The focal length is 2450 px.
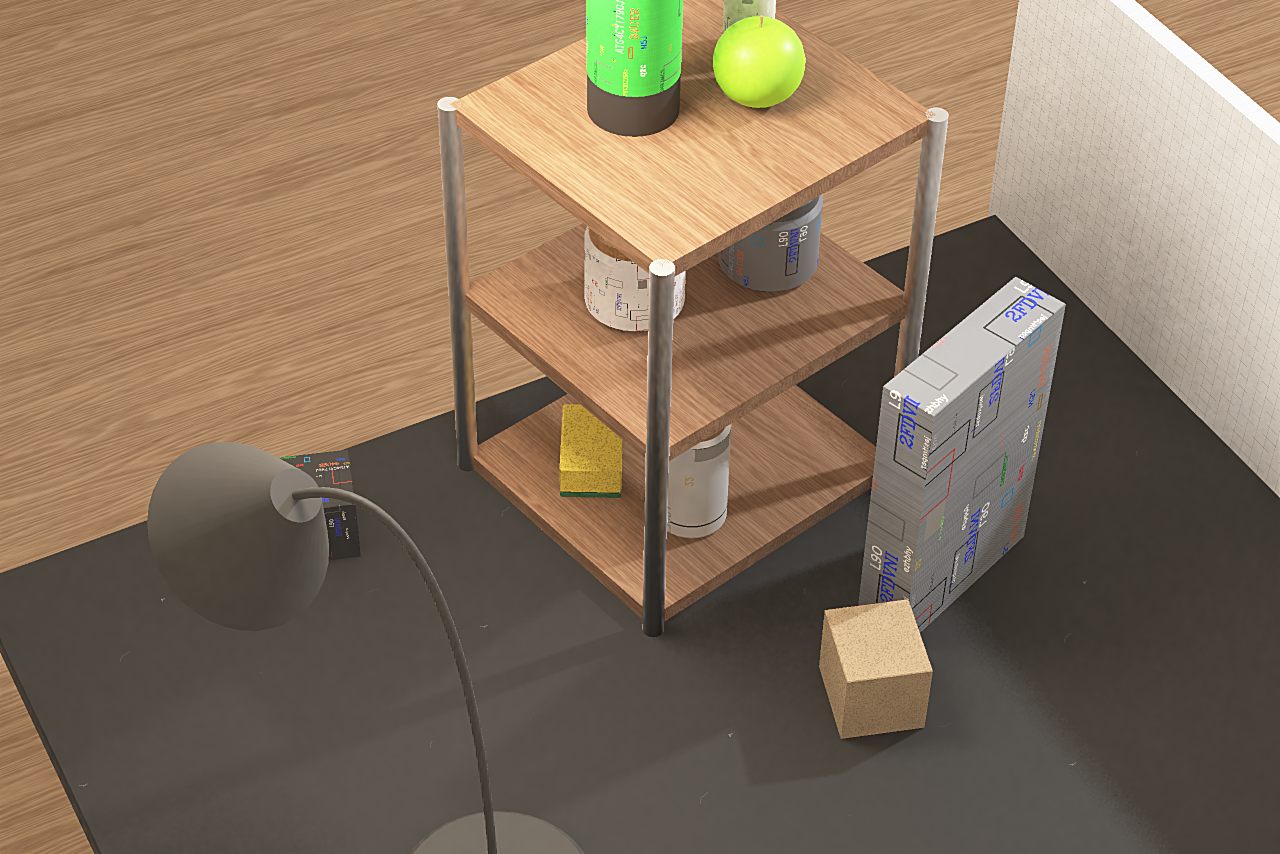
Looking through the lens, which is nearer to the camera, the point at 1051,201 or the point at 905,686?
the point at 905,686

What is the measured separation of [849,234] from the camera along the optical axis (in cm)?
374.9

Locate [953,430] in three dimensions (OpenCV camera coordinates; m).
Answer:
(0.254, 0.003, 1.984)

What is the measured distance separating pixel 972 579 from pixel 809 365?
0.869ft

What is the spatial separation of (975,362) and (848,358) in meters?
0.426

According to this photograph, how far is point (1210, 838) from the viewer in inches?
78.74

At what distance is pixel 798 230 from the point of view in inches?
82.44

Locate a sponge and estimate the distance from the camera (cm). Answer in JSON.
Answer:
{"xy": [589, 456], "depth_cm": 222.8}

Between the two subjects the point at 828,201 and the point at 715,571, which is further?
the point at 828,201

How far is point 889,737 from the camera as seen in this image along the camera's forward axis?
2070 mm

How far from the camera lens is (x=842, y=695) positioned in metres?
2.040

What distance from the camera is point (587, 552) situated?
2.194m

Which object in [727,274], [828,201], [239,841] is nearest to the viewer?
[239,841]

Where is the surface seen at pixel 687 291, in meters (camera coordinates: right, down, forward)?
(0.042, -0.119, 2.143)

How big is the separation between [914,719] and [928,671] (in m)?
0.062

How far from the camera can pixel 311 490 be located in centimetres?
170.4

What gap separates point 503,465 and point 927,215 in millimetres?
475

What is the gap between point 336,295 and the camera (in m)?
3.634
